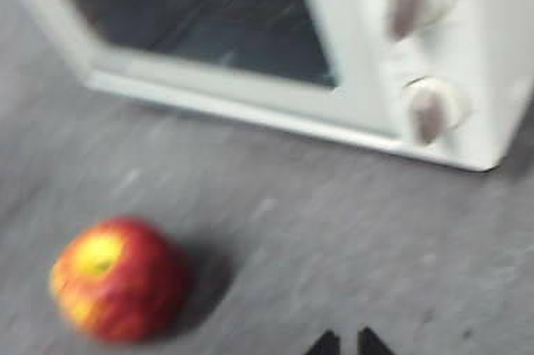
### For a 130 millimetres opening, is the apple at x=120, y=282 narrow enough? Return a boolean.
true

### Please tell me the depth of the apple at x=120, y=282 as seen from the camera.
approximately 355 millimetres

